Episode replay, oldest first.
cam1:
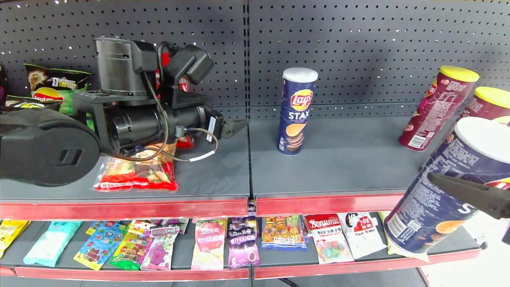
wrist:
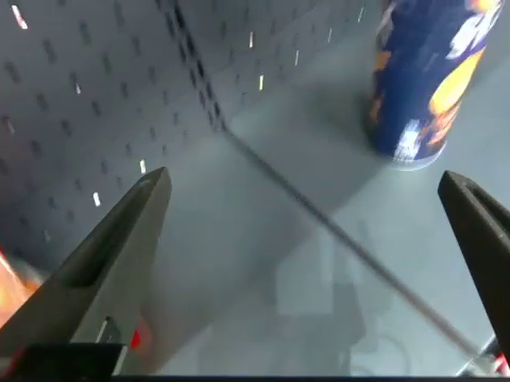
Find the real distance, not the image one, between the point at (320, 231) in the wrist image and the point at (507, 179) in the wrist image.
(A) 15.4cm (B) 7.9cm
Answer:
A
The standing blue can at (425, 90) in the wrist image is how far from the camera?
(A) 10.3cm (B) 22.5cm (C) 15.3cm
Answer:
B
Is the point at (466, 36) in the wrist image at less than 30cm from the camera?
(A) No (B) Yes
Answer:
B
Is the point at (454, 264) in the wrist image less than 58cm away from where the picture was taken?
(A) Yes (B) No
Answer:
A
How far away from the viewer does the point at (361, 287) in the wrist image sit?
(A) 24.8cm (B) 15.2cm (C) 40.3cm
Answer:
A
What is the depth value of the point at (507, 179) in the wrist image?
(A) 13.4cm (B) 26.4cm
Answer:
B
